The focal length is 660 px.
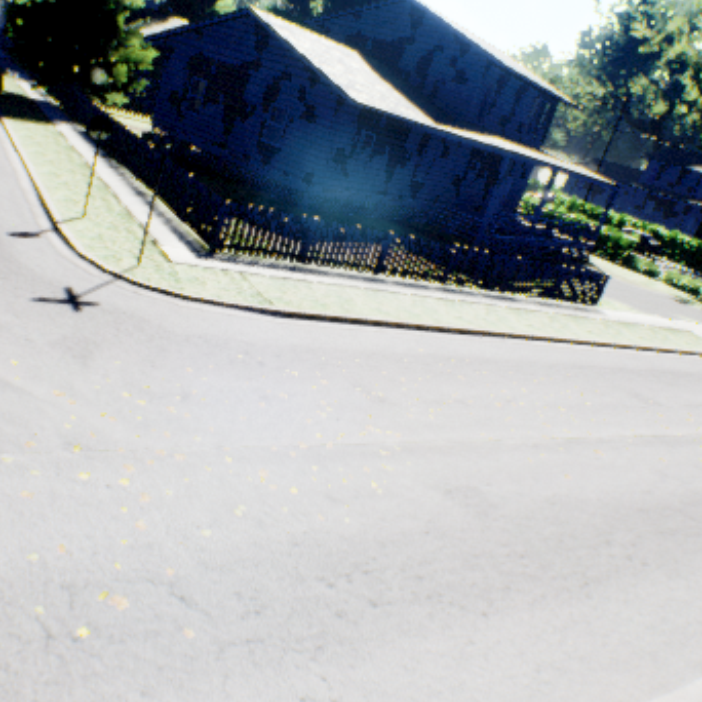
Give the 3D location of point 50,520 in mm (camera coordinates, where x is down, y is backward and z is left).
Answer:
(1474, -5821, 2691)

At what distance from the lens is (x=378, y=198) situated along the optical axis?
28045 mm

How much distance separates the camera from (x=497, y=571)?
7.49 metres

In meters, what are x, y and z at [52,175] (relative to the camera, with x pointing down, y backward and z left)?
(-4.87, -17.07, 8.25)

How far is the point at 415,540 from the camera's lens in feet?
24.5

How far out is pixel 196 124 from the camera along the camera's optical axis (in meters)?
27.5

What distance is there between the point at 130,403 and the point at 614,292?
26.2 meters

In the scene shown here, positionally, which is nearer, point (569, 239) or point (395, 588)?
point (395, 588)

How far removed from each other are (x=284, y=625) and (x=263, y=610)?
21 centimetres

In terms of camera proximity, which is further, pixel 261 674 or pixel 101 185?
pixel 101 185

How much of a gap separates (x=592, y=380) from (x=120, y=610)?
1266cm

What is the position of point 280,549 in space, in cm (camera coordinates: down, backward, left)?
(188, -656, 72)

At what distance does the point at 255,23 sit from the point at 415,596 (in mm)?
24429

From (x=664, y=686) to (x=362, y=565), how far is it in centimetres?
298

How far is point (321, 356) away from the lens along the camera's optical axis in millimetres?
11558

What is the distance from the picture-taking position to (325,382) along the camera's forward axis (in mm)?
10539

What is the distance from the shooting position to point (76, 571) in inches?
214

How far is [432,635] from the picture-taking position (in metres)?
6.25

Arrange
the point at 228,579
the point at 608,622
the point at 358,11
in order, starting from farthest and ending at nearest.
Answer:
1. the point at 358,11
2. the point at 608,622
3. the point at 228,579

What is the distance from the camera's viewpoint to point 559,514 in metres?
9.14

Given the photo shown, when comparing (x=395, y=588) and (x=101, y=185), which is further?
(x=101, y=185)

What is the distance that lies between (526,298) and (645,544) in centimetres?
1333

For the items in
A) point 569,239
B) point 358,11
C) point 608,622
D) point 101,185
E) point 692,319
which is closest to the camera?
point 608,622
